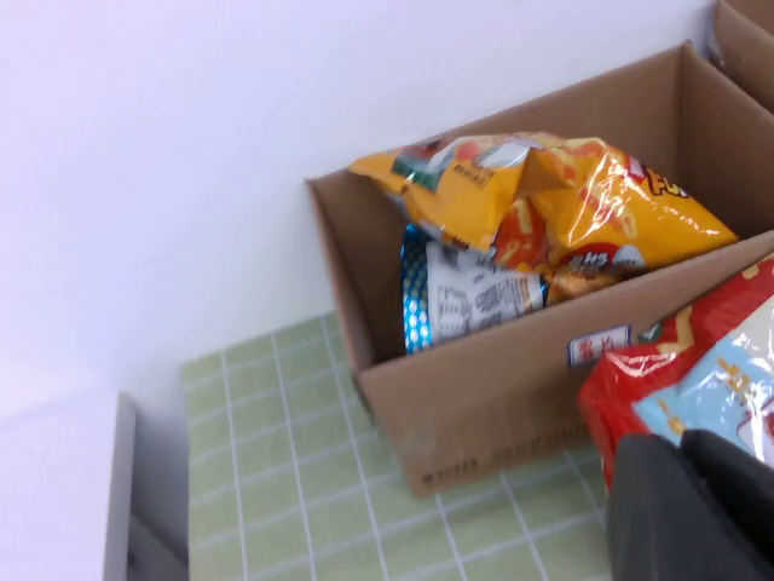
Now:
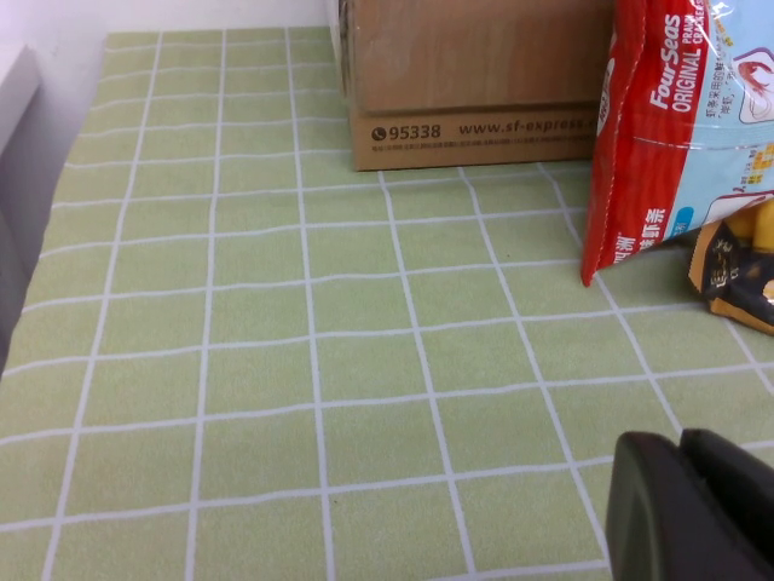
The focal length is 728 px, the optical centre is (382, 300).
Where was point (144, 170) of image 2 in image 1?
[250, 535]
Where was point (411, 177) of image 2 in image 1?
[462, 495]
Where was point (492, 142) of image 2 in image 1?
[522, 454]
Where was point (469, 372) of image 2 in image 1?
out of view
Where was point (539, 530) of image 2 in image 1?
out of view
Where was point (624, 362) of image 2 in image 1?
out of view
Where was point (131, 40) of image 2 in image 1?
[201, 367]
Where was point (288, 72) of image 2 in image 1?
[336, 375]
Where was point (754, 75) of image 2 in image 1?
hidden
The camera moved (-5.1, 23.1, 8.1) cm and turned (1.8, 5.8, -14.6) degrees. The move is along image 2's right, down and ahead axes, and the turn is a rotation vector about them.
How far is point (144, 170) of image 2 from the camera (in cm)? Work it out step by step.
Same point in image 1: (250, 535)
Lens distortion: small
Corrected for the turn = (250, 535) rotated by (-1.8, -5.8, 14.6) degrees = (110, 515)
Shift in y = 515 - 170 = 345 px
Pixels from centre = 515 - 300 = 215 px
Depth = (focal length · move down - pixels from centre · move ahead) / shift = (728 · 23.1 - 215 · 8.1) / 345 = (16816.8 - 1741.5) / 345 = 15075.3 / 345 = 43.7 cm
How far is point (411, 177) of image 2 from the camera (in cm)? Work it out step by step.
Same point in image 1: (462, 495)
Lens distortion: small
Corrected for the turn = (462, 495) rotated by (-1.8, -5.8, 14.6) degrees = (334, 524)
Shift in y = 524 - 177 = 347 px
Pixels from centre = 524 - 300 = 224 px
Depth = (focal length · move down - pixels from centre · move ahead) / shift = (728 · 23.1 - 224 · 8.1) / 347 = (16816.8 - 1814.4) / 347 = 15002.4 / 347 = 43.2 cm
